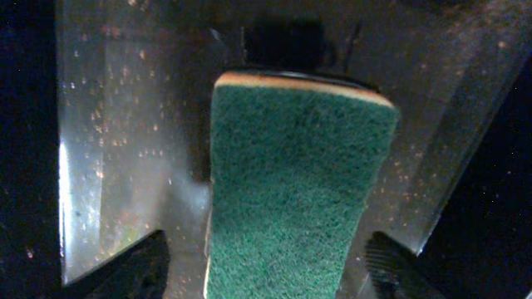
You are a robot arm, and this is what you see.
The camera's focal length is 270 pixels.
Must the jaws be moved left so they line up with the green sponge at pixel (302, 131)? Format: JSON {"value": false}
